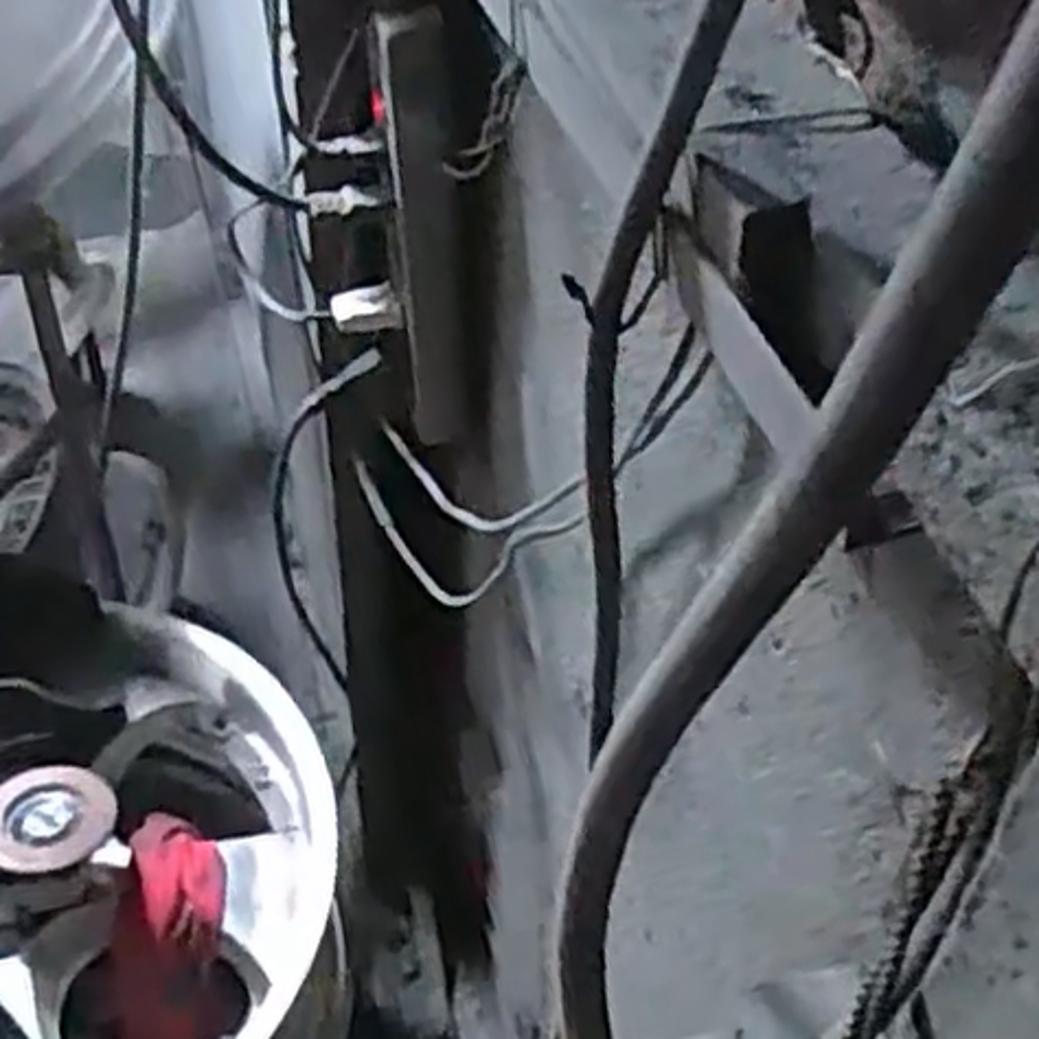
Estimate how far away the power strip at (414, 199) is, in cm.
85.9
